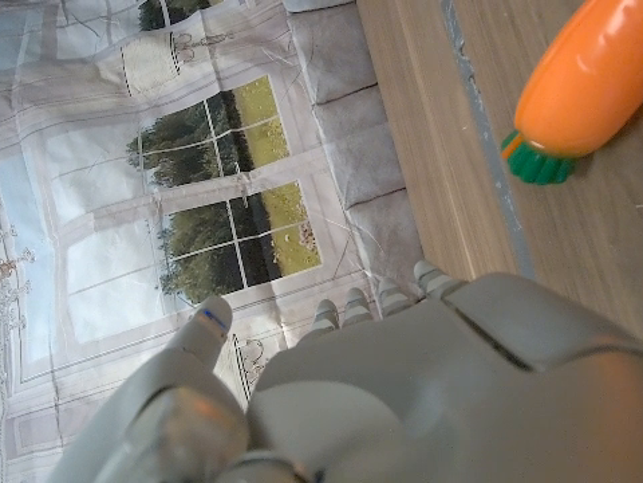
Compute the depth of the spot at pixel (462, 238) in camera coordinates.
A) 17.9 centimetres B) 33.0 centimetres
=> B
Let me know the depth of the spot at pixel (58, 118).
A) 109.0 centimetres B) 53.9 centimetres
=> B
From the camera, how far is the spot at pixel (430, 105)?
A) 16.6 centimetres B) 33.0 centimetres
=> B
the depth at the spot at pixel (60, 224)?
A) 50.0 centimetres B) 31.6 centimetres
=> A
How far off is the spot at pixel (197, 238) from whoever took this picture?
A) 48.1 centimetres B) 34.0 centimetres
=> A
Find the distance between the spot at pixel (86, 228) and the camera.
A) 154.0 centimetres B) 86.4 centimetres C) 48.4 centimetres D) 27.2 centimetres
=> C
